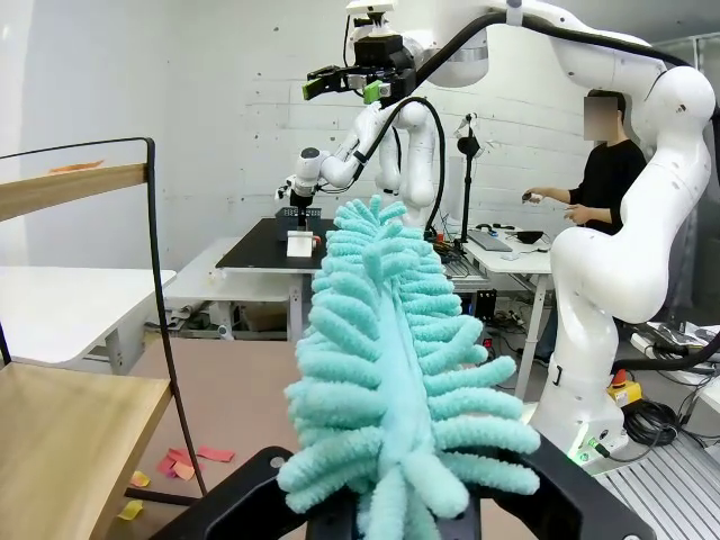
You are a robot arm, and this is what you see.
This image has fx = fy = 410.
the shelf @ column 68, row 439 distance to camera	0.2 m
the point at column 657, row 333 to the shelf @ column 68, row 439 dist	1.2 m
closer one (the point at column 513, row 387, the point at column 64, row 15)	the point at column 64, row 15
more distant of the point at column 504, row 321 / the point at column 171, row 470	the point at column 504, row 321
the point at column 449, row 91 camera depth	3.0 m
